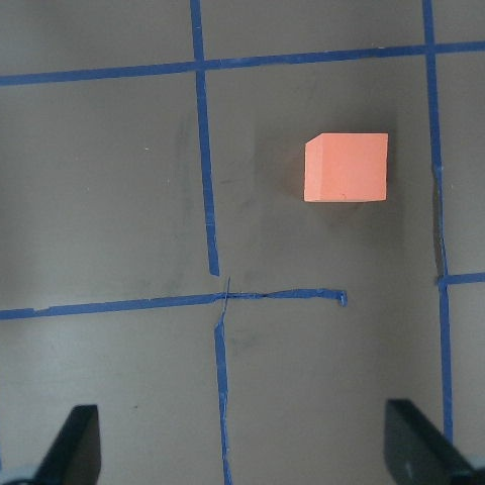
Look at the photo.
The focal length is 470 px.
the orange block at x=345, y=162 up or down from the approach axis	up
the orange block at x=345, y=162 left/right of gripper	right
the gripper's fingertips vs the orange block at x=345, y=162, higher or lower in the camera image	lower
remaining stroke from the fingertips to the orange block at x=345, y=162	27 cm
